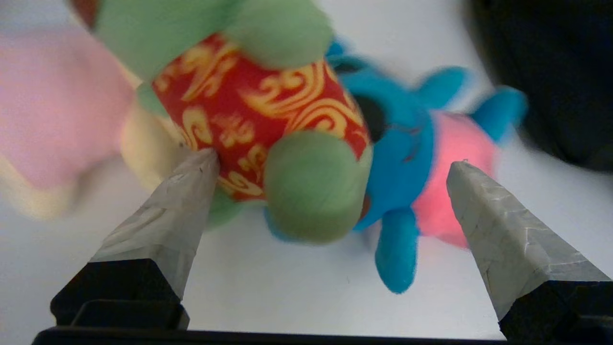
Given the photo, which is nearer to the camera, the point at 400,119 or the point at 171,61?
the point at 171,61

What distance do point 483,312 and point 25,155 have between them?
30.0cm

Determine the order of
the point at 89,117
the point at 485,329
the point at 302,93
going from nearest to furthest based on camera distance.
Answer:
the point at 302,93, the point at 89,117, the point at 485,329

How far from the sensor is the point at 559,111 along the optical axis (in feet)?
0.901

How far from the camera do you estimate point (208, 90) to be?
124 mm

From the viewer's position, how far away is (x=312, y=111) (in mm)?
122

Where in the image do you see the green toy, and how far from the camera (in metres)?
(258, 110), 0.120 metres

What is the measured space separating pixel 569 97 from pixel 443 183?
181 millimetres

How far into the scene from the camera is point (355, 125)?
5.00 inches

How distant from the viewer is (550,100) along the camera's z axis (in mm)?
280

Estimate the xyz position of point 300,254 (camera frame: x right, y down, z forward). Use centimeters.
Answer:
(-0.2, 5.5, 22.0)

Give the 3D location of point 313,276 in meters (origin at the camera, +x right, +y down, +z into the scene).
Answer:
(0.007, 0.069, 0.215)

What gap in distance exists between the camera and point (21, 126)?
155 millimetres

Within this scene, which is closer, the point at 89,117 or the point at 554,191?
the point at 89,117

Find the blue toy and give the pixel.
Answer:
(412, 157)

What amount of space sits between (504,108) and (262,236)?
18.1 centimetres

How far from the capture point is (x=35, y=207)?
18.6 centimetres

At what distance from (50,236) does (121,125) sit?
86 millimetres

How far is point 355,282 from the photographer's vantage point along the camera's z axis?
0.718 ft
